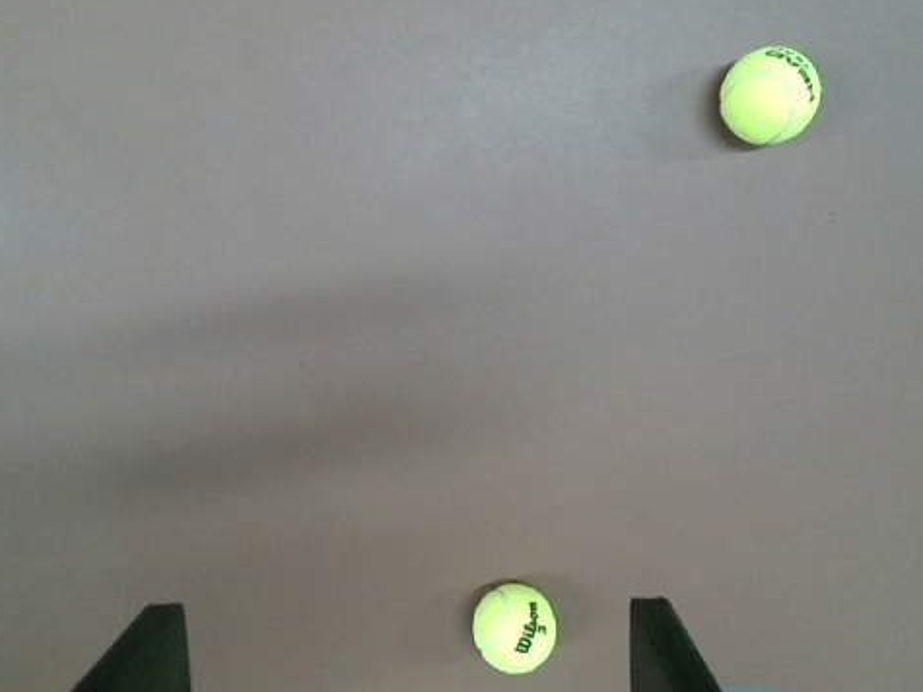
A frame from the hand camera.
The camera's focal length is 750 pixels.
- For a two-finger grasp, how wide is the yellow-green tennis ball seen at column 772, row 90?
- around 6.7 cm
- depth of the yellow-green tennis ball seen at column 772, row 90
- around 51.2 cm
